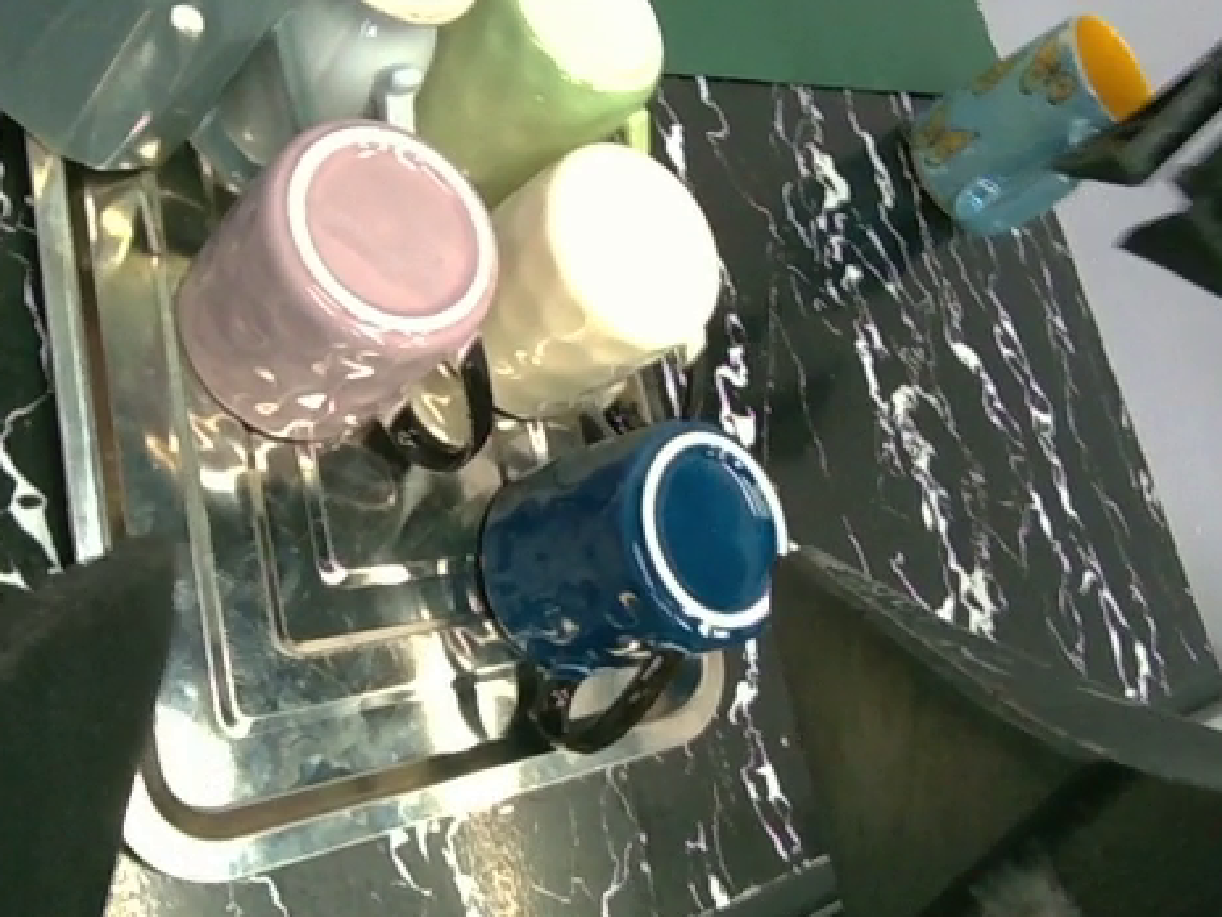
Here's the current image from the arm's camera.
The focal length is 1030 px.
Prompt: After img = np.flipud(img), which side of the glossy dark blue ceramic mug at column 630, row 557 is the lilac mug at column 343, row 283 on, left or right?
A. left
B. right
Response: A

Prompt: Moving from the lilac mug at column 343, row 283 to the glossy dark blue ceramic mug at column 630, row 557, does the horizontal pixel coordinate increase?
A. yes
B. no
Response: A

